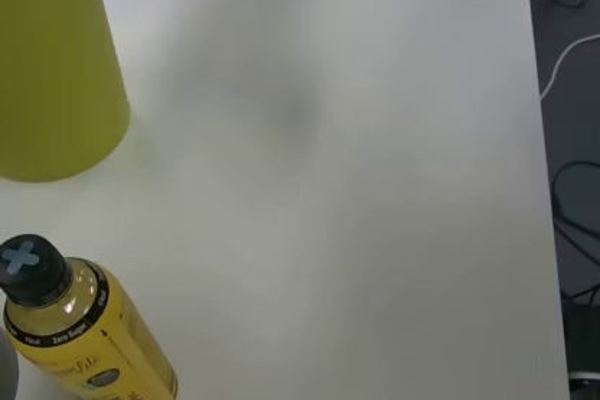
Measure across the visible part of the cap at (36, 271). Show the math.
Real size ≈ 3.4 cm
Endpoints: (36, 236), (36, 306)
Size in the image = 306 - 236 = 70 px
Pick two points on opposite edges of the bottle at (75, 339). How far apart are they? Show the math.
Real size ≈ 6.1 cm
Endpoints: (49, 374), (119, 284)
Size in the image = √((119 - 49)² + (374 - 284)²) = 114 px
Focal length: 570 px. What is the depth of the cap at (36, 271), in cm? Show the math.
Depth = focal length × real size / size in the image = 570 × 3.4 / 70 = 27.7 cm
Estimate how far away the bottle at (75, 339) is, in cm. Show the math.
Depth = focal length × real size / size in the image = 570 × 6.1 / 114 = 30.5 cm
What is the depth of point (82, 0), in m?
0.448
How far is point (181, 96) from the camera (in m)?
0.619
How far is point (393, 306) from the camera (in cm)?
49.5
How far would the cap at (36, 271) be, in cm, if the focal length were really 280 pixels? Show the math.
Depth = focal length × real size / size in the image = 280 × 3.4 / 70 = 13.6 cm
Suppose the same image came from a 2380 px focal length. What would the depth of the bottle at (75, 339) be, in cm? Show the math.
Depth = focal length × real size / size in the image = 2380 × 6.1 / 114 = 127.4 cm
